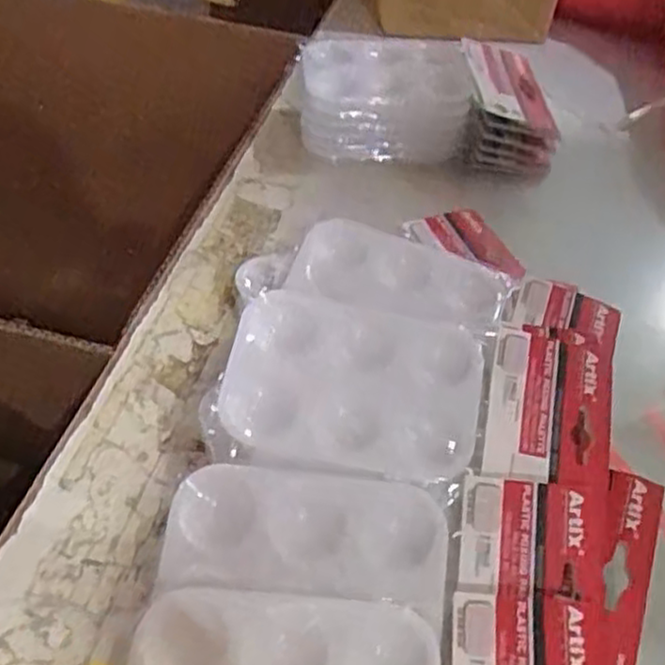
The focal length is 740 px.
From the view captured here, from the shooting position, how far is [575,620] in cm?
30.6

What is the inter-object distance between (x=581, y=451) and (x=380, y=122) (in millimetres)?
284

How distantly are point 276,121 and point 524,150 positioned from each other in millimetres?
210

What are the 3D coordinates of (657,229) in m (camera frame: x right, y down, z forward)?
(0.272, -0.086, 0.610)

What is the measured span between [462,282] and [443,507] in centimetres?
15.1

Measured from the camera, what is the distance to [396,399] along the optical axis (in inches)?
14.21

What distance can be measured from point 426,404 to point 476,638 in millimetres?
109

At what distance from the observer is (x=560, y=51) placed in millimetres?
725

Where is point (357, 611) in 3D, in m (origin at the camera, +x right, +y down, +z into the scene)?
(0.010, 0.117, 0.310)

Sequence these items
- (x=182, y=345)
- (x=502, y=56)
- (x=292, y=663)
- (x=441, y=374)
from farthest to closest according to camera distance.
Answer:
1. (x=502, y=56)
2. (x=182, y=345)
3. (x=441, y=374)
4. (x=292, y=663)

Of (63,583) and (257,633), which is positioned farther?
(63,583)

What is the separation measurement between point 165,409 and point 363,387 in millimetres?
120

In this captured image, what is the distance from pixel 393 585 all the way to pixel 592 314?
0.672ft

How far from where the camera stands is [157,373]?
42.9cm

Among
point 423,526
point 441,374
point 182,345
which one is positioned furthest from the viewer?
point 182,345

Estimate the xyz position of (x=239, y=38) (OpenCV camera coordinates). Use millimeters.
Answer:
(-88, -279, 714)

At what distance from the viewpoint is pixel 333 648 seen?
0.990ft

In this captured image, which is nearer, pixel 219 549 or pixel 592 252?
pixel 219 549

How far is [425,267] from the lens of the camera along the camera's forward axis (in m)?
0.44

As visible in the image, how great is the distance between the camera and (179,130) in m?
0.83

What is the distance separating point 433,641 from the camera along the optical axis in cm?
30.6

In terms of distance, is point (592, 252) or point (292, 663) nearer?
point (292, 663)

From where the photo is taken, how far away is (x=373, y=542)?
1.078 feet
